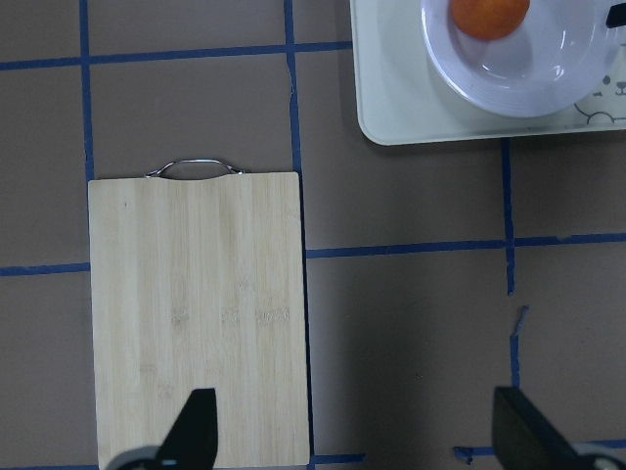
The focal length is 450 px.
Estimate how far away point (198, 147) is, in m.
0.526
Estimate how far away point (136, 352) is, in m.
0.521
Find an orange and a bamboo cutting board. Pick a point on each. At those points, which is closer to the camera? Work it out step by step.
Orange: pixel (487, 20), depth ≈ 46.7 cm
Bamboo cutting board: pixel (199, 298), depth ≈ 51.9 cm
Compare the depths: 46.7 < 51.9
Closer to the camera: orange
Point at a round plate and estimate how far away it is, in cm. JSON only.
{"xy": [533, 72], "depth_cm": 51.8}
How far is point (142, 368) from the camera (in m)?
0.520
